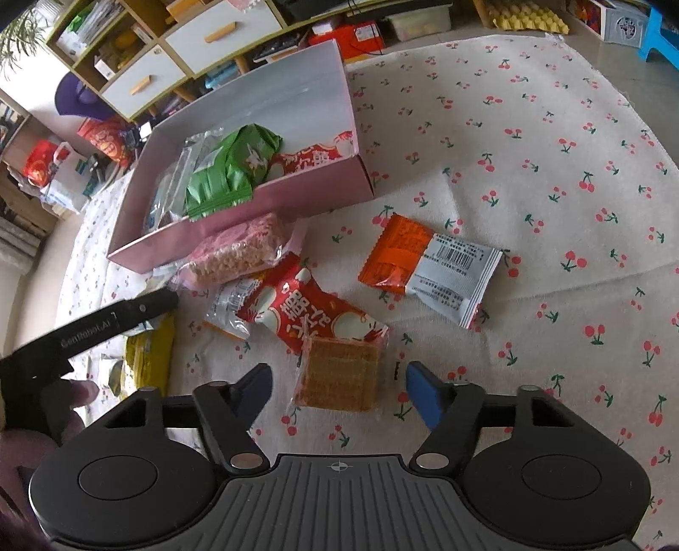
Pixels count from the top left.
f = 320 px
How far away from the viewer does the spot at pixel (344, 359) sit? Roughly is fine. 13 cm
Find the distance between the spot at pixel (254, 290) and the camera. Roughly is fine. 20 cm
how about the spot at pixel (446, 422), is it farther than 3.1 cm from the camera yes
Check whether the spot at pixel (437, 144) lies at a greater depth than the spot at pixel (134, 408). yes
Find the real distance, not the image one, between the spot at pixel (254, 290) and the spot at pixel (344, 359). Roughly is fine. 9 cm
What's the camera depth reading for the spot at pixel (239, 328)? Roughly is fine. 20 cm
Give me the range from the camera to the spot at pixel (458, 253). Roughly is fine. 17 cm
